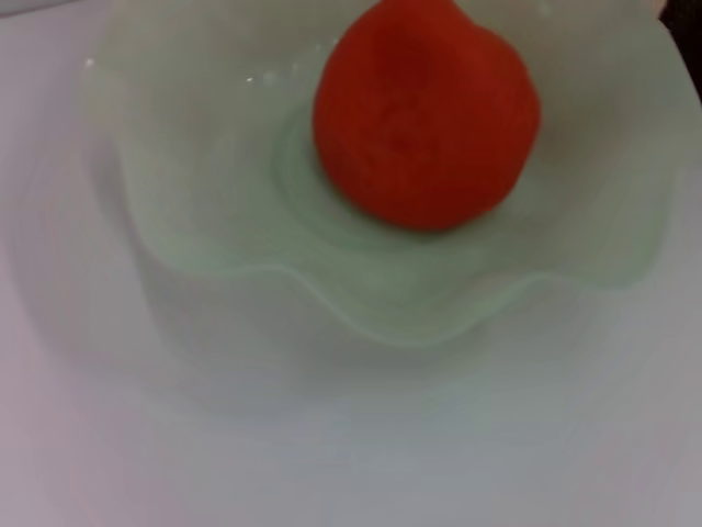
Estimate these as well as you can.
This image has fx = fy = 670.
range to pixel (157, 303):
0.247 metres
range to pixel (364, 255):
0.262 metres
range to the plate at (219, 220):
0.262 metres
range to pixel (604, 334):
0.252 metres
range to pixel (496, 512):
0.214 metres
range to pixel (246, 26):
0.292 metres
